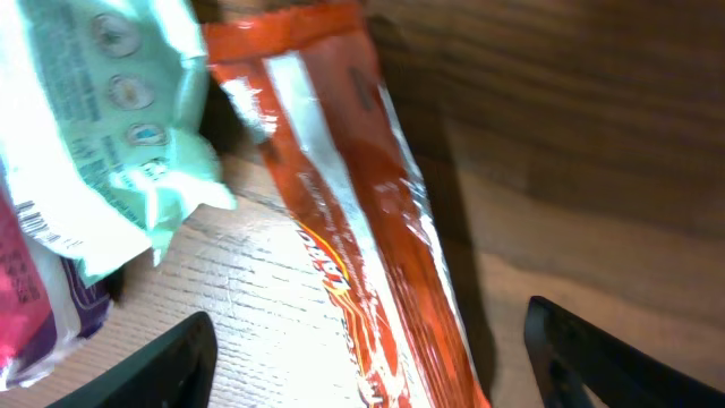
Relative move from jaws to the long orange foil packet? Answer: 20 millimeters left, 65 millimeters up, 44 millimeters forward
